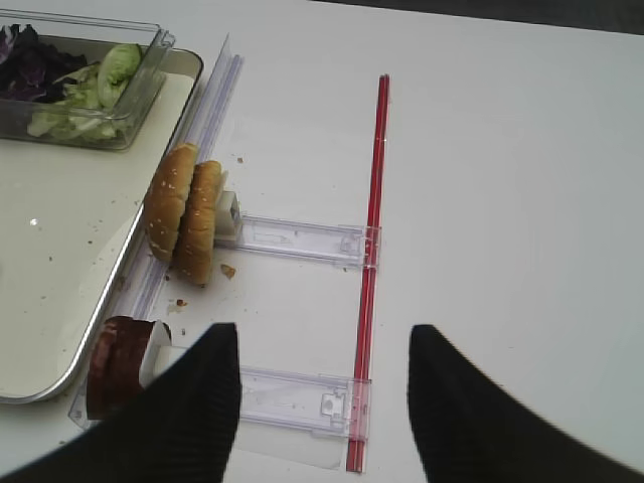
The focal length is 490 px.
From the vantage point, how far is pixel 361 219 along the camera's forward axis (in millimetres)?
420

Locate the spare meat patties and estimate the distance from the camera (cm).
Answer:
(116, 364), 28.2 cm

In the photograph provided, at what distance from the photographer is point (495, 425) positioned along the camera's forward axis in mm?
76

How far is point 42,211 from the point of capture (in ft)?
1.338

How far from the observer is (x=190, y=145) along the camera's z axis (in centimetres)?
33.6

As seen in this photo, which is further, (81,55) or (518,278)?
(81,55)

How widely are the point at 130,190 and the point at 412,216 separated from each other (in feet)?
0.801

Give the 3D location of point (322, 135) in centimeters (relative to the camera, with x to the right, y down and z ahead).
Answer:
(-0.2, -8.9, 48.0)

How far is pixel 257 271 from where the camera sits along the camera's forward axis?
38.5cm

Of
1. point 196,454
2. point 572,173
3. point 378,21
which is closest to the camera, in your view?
point 196,454

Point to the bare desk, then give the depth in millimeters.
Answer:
(503, 201), 439 millimeters

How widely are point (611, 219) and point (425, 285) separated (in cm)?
18.5

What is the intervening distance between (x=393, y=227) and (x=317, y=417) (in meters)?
0.168

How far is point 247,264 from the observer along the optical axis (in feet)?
1.275

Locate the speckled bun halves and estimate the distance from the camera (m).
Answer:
[190, 212], 0.325 m

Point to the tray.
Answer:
(60,381)

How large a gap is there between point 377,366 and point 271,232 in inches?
5.47

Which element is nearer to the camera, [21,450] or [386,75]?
[21,450]

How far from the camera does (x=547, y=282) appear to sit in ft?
1.285

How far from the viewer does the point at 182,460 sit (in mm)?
81

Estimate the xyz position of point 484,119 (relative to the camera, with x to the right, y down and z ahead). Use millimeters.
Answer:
(163, -109, 504)
